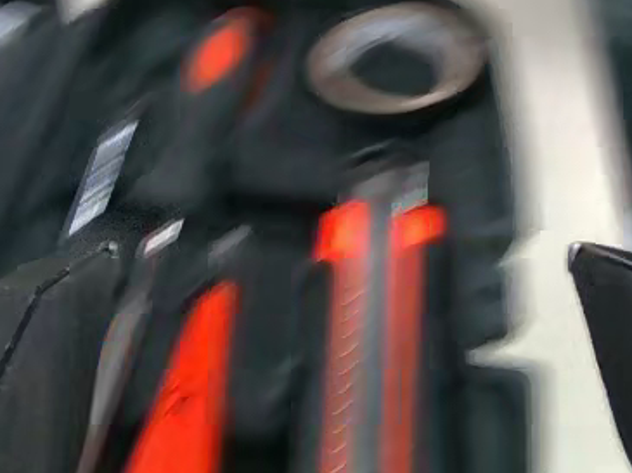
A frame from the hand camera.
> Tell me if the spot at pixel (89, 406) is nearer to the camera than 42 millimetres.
Nope
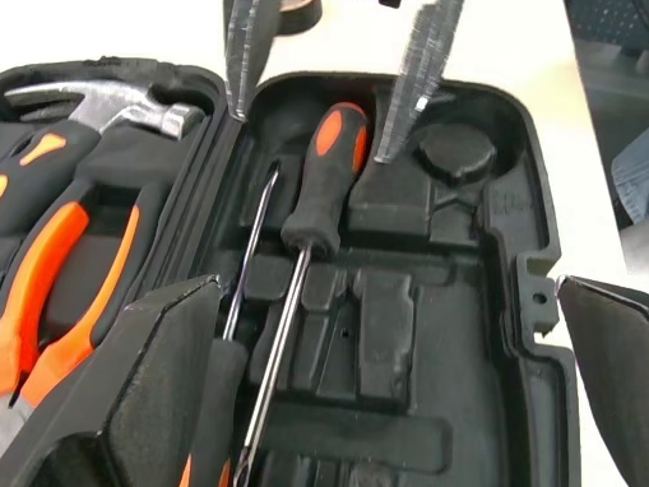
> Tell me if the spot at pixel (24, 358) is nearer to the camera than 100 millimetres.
Nope
